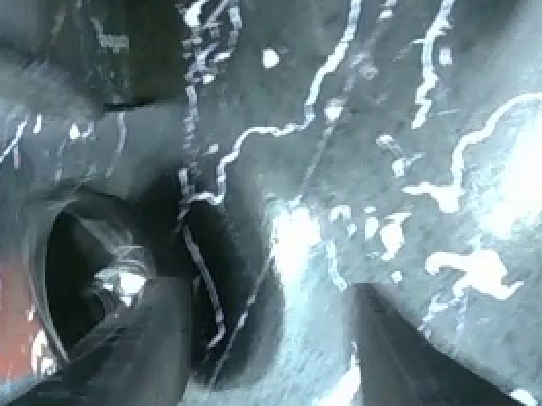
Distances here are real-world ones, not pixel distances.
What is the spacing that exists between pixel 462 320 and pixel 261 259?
2.87 inches

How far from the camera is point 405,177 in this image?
7.50 inches

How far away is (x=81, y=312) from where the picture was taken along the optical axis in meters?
0.314

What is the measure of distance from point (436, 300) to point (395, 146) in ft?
0.124

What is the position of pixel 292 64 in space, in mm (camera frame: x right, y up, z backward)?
(6, 37, -213)

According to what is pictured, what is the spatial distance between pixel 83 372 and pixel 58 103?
0.063m

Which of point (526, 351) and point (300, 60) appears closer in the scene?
point (526, 351)

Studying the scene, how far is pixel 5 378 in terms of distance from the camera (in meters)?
0.441

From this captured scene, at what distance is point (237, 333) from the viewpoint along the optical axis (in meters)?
0.258

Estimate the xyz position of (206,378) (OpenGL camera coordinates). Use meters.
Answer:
(-0.022, -0.060, -0.278)

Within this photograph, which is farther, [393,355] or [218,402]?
[218,402]

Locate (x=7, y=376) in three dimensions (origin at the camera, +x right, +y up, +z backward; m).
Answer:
(-0.143, -0.094, -0.437)

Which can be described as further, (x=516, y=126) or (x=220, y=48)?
(x=220, y=48)

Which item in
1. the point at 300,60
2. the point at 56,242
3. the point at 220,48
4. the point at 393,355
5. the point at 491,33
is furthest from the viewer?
the point at 56,242

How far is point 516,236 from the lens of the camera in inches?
6.70

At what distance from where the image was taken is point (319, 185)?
21.4 centimetres

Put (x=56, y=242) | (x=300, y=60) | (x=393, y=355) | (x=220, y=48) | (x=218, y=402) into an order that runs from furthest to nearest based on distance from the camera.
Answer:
(x=56, y=242), (x=218, y=402), (x=220, y=48), (x=300, y=60), (x=393, y=355)

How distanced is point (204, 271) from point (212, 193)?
2.9 cm

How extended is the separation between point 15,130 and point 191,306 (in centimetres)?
14.3

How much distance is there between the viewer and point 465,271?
0.598ft

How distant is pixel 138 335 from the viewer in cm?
11.8

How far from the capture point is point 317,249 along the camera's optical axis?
220mm
